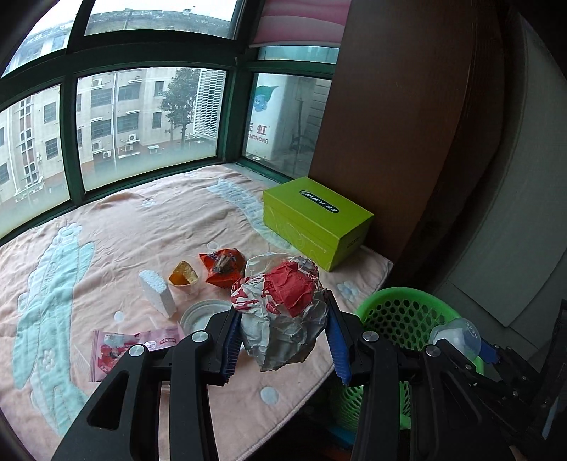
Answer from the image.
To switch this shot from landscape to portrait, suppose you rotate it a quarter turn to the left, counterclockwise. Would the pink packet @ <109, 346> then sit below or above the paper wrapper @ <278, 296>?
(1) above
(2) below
2
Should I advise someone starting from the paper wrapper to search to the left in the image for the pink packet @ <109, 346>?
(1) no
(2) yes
2
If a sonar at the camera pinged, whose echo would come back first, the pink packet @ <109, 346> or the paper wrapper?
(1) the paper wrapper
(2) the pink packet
1
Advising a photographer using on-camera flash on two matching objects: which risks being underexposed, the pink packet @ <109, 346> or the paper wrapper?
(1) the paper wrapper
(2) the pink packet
2
